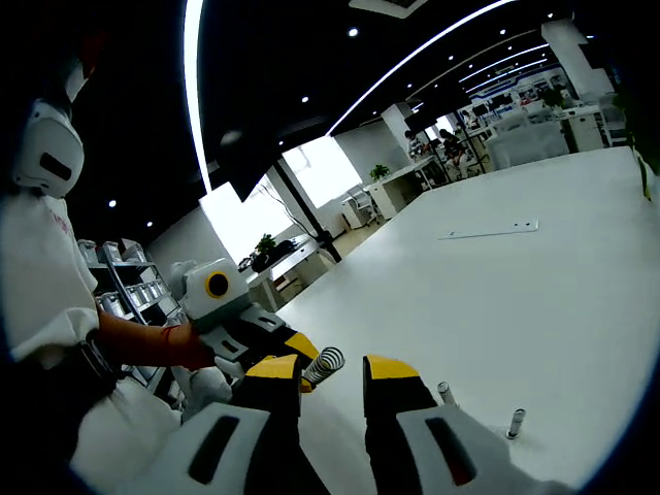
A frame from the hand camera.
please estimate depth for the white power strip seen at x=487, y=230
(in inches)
17.5 in

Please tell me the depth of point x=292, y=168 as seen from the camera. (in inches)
193.5 in

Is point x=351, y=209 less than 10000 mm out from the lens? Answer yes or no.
Yes

